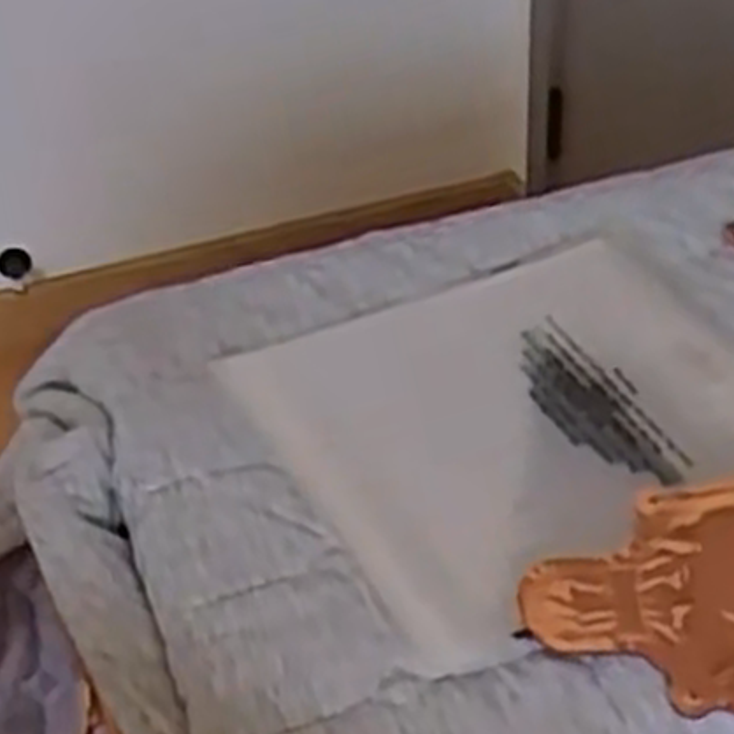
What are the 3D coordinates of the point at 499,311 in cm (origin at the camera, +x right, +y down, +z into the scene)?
(6.1, -2.5, 62.1)

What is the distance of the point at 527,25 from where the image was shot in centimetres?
195.1

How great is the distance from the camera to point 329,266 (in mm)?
655

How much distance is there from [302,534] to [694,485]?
0.152 metres

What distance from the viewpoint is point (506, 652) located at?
18.42 inches

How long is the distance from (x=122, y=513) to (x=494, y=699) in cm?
18.0

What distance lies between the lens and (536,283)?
2.100ft

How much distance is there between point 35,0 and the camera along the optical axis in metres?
1.339

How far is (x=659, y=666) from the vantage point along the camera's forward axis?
0.459 m

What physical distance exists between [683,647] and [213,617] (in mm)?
165

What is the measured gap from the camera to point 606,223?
26.21 inches

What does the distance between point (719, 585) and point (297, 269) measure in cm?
26.8

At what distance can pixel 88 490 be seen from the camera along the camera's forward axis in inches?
21.89

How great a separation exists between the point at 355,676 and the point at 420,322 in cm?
20.6

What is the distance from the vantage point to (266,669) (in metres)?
0.468

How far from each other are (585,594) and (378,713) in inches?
3.35

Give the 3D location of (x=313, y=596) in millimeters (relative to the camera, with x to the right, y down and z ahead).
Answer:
(-18, 82, 496)

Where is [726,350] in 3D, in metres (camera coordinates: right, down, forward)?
(0.161, -0.007, 0.598)
